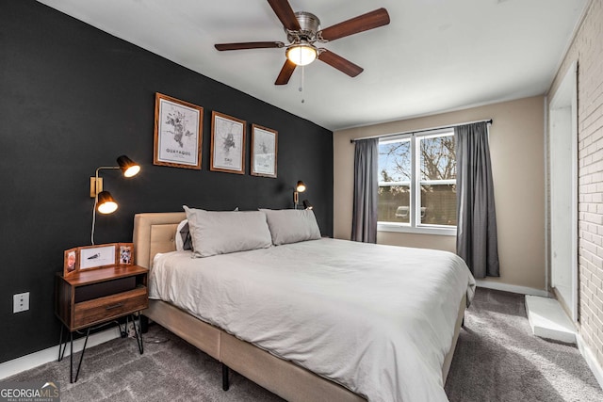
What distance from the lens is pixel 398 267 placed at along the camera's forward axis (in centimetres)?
193

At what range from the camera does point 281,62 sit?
2.71m

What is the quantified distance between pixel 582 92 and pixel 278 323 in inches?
113

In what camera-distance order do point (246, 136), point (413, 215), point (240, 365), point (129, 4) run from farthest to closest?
1. point (413, 215)
2. point (246, 136)
3. point (129, 4)
4. point (240, 365)

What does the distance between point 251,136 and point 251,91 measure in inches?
22.1

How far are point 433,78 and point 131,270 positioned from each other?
3.52m

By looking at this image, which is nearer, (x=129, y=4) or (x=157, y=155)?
(x=129, y=4)

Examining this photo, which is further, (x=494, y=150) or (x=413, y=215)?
(x=413, y=215)

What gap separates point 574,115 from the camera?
7.51 feet

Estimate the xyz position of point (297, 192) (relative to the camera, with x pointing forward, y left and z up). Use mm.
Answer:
(4266, 67, 135)

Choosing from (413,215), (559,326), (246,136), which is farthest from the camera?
(413,215)

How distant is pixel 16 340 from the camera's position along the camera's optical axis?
5.98ft

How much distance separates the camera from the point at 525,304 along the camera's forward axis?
3045 mm

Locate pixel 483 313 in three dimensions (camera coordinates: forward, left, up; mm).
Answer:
(2852, -1940, -1193)

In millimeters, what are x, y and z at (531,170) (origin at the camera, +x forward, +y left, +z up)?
(3451, -2966, 388)

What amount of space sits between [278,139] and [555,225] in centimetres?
361

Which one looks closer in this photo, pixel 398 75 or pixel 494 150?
pixel 398 75

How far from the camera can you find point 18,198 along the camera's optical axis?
6.00 feet

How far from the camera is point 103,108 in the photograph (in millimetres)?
2238

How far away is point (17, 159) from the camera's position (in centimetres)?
182

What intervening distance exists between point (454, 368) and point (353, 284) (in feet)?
3.63

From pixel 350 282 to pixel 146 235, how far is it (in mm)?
1827

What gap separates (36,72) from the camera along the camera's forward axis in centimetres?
191
